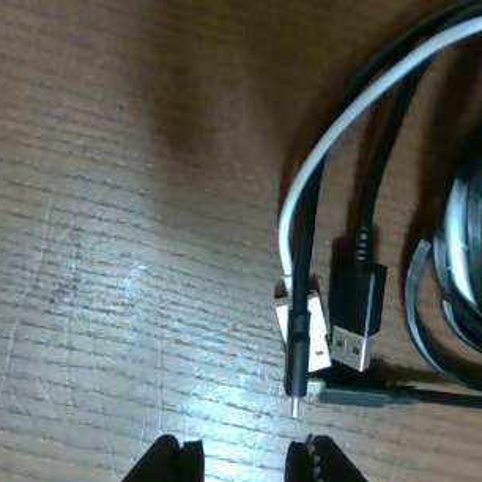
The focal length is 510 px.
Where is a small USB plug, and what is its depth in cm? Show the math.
Position in the image: (359, 281)
Endpoints: (348, 366), (359, 264)
Apparent size = √((359 - 348)² + (366 - 264)²) = 103 px
Real size ≈ 3.1 cm
Distance = focal length × real size / apparent size = 510 × 3.1 / 103 = 15.3 cm
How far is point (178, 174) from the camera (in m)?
0.143
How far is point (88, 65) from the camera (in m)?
0.132
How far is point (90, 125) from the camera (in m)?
0.137
